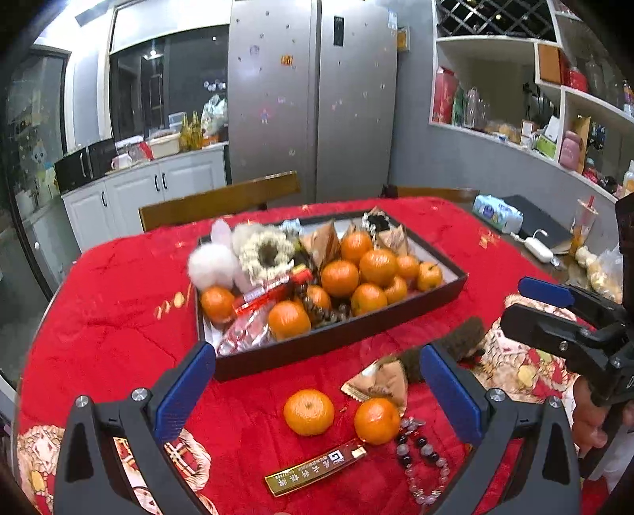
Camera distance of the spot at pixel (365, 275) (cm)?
24.2 centimeters
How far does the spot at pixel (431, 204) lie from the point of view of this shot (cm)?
55.8 centimeters
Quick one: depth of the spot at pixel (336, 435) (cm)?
15.9 centimeters
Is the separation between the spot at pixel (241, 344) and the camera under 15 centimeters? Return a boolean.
False
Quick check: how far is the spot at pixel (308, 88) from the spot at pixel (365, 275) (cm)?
111.0 centimeters
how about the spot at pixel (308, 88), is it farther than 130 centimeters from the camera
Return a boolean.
False
